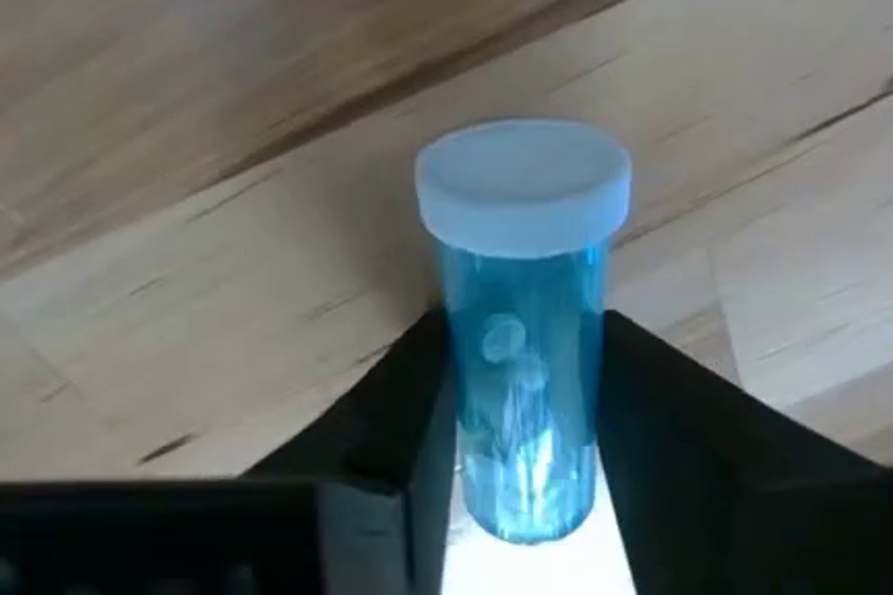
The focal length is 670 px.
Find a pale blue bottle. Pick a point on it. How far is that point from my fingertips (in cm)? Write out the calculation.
Where the fingertips would meet: pixel (529, 337), depth ≈ 10.9 cm
Pale blue bottle: pixel (521, 178), depth ≈ 8.4 cm
Ahead = object depth - fingertip depth = 8.4 - 10.9 = -2.5 cm
Right of the fingertips ≈ -0.3 cm
Down from the fingertips ≈ -2.4 cm
Total distance = √(ahead² + right² + down²) = √((-2.5)² + (-0.3)² + (-2.4)²) = 3.5 cm
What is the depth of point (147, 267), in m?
0.094
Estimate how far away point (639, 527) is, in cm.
8.2
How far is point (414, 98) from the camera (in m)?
0.090
